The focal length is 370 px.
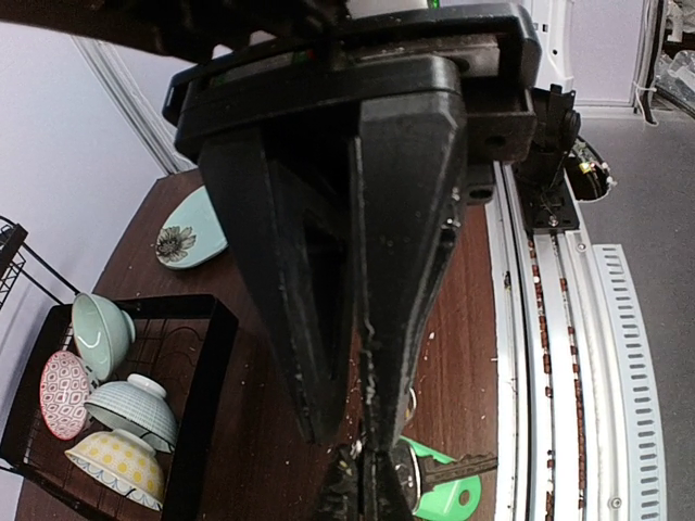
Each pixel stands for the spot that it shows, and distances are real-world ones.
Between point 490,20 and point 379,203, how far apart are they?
47mm

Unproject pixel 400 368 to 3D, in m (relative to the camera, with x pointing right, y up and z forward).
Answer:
(0.009, -0.020, 0.073)

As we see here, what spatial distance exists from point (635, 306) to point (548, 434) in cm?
16.8

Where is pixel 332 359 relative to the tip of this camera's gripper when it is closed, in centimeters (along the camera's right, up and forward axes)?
(-0.8, 2.9, 0.2)

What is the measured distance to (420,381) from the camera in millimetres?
340

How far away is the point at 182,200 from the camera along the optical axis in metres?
0.661

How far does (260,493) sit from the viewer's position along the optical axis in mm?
307

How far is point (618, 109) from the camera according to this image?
489 mm

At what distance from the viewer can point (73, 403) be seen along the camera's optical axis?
0.384m

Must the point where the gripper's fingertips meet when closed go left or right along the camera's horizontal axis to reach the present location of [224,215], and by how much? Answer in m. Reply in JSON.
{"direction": "left", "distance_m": 0.031}

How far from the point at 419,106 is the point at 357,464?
0.271 feet

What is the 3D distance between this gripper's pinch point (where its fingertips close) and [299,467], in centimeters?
26.8

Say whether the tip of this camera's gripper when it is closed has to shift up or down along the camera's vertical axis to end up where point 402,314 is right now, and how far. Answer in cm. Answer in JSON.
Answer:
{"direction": "up", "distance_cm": 4.4}

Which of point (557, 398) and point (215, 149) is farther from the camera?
point (557, 398)

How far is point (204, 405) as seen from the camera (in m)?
0.333

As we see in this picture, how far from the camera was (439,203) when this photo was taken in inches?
2.57

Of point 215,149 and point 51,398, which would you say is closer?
point 215,149

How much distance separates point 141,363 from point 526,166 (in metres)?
0.563

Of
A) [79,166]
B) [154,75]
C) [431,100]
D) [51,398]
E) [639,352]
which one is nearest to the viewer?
[431,100]

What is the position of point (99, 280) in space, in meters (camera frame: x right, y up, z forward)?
(-0.509, -0.019, 0.595)

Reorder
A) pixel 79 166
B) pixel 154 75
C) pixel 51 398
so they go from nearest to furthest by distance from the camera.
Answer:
pixel 51 398 < pixel 79 166 < pixel 154 75

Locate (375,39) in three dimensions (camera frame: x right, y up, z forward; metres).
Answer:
(0.004, 0.051, 0.069)

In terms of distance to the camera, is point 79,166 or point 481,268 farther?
point 79,166

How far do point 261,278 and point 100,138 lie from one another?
2.580ft

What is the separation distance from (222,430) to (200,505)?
0.090 meters

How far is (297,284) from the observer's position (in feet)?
0.264

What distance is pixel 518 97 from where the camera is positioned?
0.074 meters
